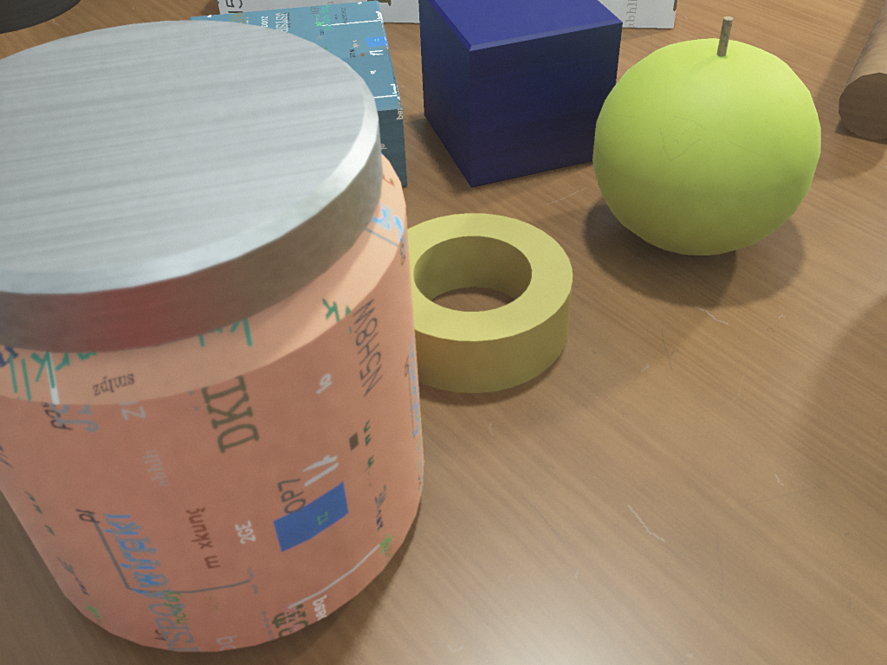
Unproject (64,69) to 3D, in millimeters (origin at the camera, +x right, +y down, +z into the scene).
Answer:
(-68, -47, 161)

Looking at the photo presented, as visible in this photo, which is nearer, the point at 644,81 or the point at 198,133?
the point at 198,133

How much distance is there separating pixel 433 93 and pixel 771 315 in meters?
0.140

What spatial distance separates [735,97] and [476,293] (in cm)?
8.8

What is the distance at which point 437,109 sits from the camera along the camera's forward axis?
0.319 meters

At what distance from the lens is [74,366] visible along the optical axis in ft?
0.424

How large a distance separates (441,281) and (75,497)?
137 mm

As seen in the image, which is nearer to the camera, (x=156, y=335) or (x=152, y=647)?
(x=156, y=335)

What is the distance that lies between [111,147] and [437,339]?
0.336 feet

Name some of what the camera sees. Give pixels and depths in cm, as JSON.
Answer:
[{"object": "jar", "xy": [203, 330], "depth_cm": 12.9}]

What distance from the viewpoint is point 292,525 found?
0.160 m

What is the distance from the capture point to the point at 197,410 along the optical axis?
0.133 meters

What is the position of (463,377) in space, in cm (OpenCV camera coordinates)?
(0.5, 1.2, 23.2)

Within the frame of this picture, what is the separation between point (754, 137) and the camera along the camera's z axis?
233 millimetres

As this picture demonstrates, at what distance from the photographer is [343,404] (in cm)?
15.2

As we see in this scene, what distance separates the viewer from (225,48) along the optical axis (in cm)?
16.6

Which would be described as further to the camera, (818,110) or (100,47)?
(818,110)

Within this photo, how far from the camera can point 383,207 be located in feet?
0.512
